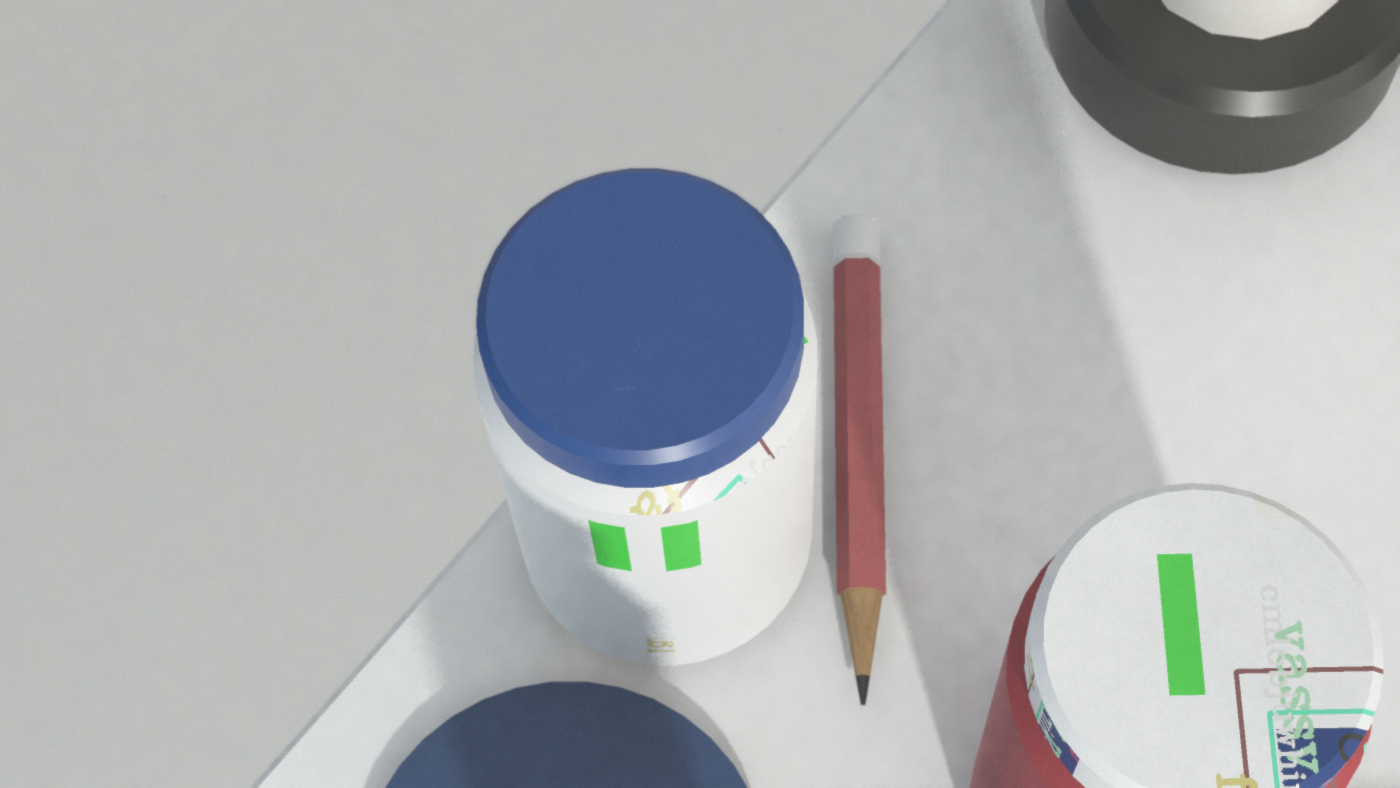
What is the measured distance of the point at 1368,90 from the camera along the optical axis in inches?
22.02

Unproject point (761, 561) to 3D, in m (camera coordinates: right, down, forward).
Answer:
(0.012, 0.034, 0.494)

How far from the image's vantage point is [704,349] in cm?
43.8

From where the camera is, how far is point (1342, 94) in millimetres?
553

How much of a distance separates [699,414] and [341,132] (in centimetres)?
120.8

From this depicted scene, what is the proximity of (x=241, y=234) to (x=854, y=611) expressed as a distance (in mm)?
1106

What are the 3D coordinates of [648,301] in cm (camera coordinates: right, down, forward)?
(-0.9, -1.7, 44.2)

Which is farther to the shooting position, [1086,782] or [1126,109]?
[1126,109]

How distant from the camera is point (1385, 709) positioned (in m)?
0.529

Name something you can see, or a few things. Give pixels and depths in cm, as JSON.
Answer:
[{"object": "jar", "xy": [1187, 653], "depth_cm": 41.0}]

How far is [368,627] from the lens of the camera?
147.0 cm

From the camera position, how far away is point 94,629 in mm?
1475

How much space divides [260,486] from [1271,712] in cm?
116.1

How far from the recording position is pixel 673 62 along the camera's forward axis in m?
1.618

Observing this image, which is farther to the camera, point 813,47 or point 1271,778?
point 813,47

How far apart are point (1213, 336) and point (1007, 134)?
0.228ft

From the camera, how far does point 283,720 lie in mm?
1449
